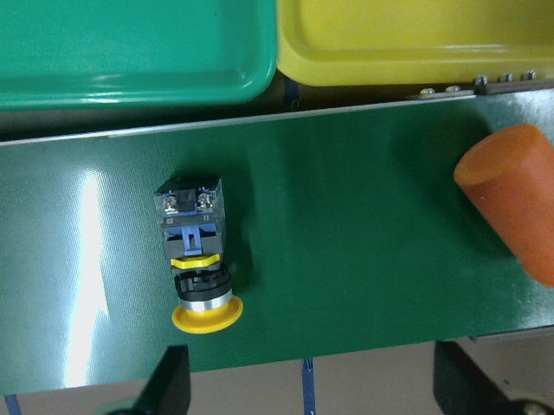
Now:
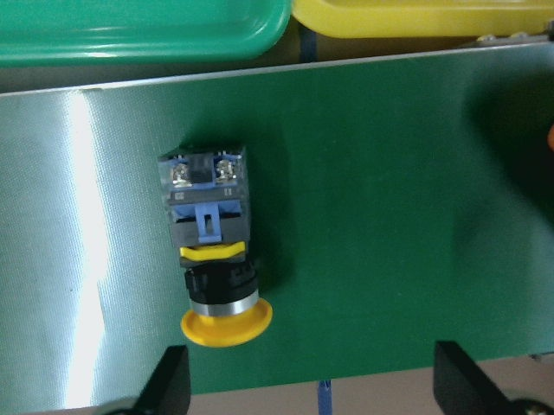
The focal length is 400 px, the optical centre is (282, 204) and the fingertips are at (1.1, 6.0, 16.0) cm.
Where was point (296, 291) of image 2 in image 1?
[262, 289]
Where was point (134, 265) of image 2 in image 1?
[134, 271]
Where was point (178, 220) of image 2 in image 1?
[169, 238]
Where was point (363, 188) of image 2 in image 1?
[314, 209]
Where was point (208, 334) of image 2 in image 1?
[192, 324]
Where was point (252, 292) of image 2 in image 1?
[227, 291]
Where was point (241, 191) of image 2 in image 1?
[215, 217]
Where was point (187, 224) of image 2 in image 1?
[176, 241]
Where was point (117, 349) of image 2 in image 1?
[120, 338]
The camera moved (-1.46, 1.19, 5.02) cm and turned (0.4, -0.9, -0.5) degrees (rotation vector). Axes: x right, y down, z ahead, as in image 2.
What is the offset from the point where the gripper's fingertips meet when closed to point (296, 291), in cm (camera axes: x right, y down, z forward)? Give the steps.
Match in image 1: (262, 289)
Lens distortion: small
With the camera's turn undone = (262, 289) rotated by (-0.4, 0.9, 0.5) degrees = (268, 292)
Disparity in x = 268 − 296 = -28 px
Pixels from centre = 268 − 282 = -14 px
Depth = (focal length × move right − pixels from centre × move ahead) / disparity = (400 × (-1.46) − (-14) × 5.02) / (-28) = (-584 − (-70.28)) / (-28) = -513.72 / (-28) = 18.3 cm
Right of the camera = (x − centre x) × depth / focal length = (296 − 282) × 18.3 / 400 = 0.6 cm
Down from the camera = (y − centre y) × depth / focal length = (291 − 204) × 18.3 / 400 = 4.0 cm
From the fingertips = (right, down, depth) − fingertips = (0.6, 4.0, 18.3) − (1.1, 6.0, 16.0) = (-0.5, -2.0, 2.3) cm
Between the fingers? no
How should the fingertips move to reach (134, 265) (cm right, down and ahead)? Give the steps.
Match in image 1: (134, 271)
Lens distortion: small
With the camera's turn undone = (134, 271) rotated by (-0.4, 0.9, 0.5) degrees = (140, 272)
Disparity in y = 272 − 265 = 7 px, too small to triangulate
Depth by eye ≈ 18.6 cm
Right of the camera = (x − centre x) × depth / focal length = (134 − 282) × 18.6 / 400 = -6.9 cm
Down from the camera = (y − centre y) × depth / focal length = (265 − 204) × 18.6 / 400 = 2.8 cm
From the fingertips = (right, down, depth) − fingertips = (-6.9, 2.8, 18.6) − (1.1, 6.0, 16.0) = (-8.0, -3.2, 2.6) cm
Between the fingers? no
